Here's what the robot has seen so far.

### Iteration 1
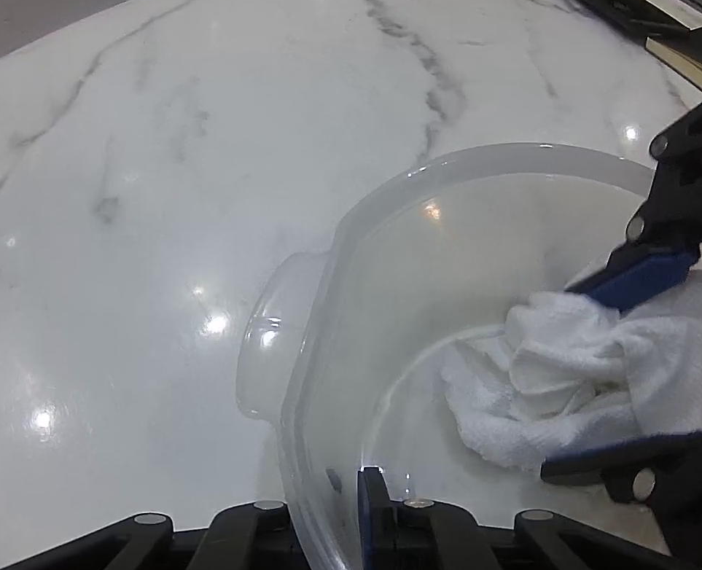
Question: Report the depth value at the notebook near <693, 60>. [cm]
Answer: 33.2 cm

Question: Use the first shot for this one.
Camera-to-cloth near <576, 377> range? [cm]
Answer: 14.5 cm


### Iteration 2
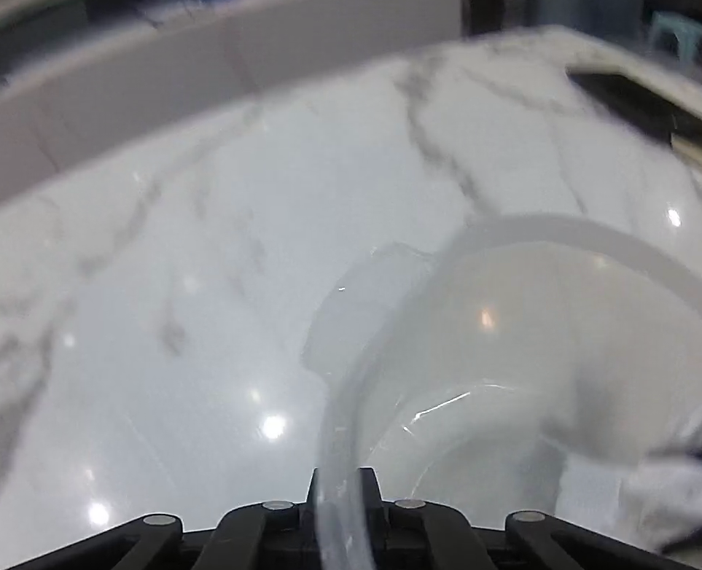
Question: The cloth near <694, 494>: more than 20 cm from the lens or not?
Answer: No

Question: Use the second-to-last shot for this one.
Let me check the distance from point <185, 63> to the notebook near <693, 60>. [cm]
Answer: 36.8 cm


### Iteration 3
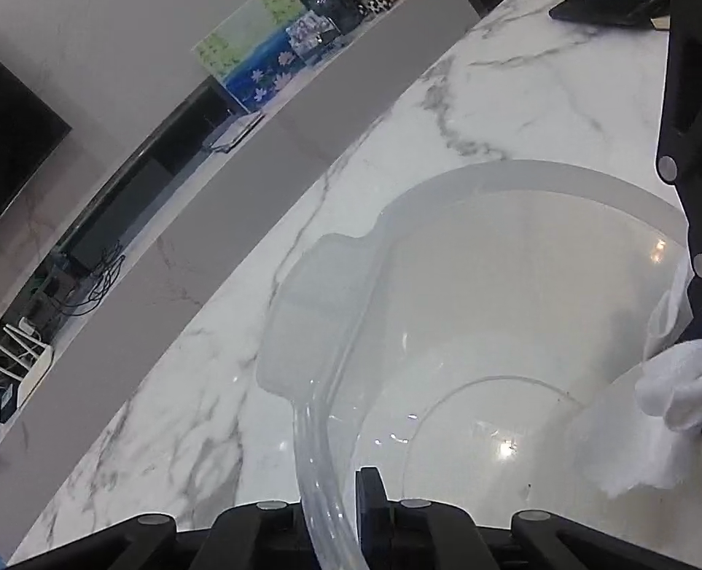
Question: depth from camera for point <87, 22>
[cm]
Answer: 131.4 cm

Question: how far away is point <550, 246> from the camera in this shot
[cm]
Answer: 17.2 cm

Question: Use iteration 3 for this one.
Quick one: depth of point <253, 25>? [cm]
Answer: 152.2 cm

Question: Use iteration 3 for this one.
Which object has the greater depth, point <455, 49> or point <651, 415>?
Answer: Point <455, 49>


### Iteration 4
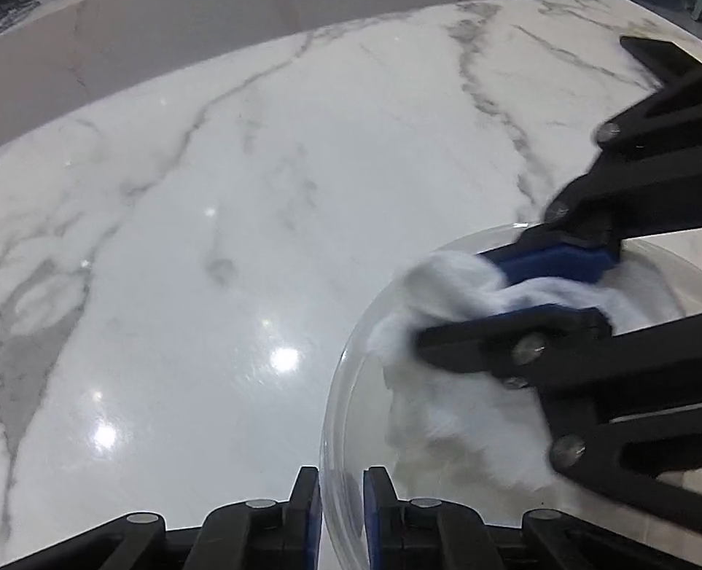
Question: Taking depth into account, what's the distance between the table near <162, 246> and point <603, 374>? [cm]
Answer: 25.5 cm

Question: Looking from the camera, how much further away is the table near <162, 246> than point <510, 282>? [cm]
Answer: 15.2 cm

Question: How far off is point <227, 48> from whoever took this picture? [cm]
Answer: 129.1 cm

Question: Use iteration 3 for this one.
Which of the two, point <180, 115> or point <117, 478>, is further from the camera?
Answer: Point <180, 115>

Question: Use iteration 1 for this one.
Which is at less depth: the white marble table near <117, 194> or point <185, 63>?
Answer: The white marble table near <117, 194>

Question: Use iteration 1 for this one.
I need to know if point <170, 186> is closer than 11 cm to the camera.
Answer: No

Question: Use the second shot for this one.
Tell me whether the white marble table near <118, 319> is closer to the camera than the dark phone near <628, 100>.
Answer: Yes

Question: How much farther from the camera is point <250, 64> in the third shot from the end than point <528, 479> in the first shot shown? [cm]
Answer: 117.5 cm

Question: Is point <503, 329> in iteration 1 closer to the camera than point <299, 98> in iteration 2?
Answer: Yes

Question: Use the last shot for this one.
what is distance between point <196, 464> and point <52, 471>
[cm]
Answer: 7.0 cm

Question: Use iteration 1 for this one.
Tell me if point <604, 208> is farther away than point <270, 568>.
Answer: Yes

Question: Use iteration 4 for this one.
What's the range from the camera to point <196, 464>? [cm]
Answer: 20.6 cm

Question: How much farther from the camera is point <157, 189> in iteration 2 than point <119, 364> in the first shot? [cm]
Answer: 20.2 cm

